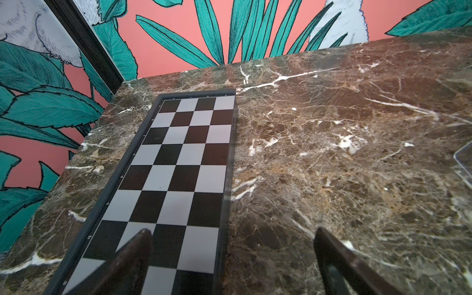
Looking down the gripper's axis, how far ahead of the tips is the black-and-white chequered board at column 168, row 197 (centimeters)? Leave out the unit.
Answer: 6
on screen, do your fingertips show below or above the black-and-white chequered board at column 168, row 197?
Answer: below
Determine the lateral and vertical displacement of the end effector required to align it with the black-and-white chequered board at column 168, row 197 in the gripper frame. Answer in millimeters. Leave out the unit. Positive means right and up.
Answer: [-57, -24]
